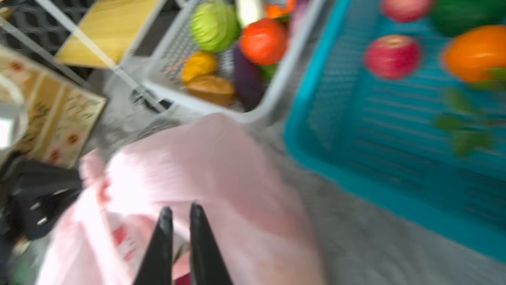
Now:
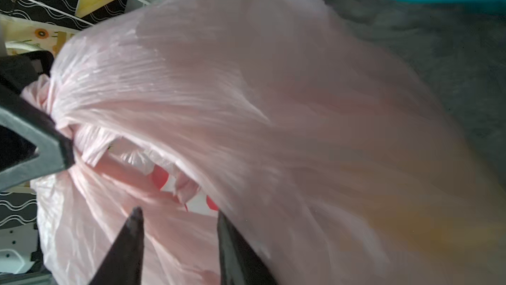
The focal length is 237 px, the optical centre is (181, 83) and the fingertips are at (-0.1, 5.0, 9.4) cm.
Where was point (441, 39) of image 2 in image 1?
[320, 184]
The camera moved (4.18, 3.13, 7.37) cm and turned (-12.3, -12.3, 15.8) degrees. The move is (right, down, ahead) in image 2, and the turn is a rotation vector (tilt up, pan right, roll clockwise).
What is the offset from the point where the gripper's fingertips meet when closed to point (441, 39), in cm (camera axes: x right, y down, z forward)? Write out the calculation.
In image 1: (320, 184)
Lens distortion: small, but non-square pixels can throw off triangulation
Depth by eye ≈ 19.5 cm
Right of the camera ≈ 21.6 cm
Down from the camera ≈ -3.4 cm
Offset = (right, down, depth) - fingertips = (21.6, -3.4, 19.5) - (-0.1, 5.0, 9.4) = (21.7, -8.4, 10.1) cm
Is that point where the fingertips would close? no
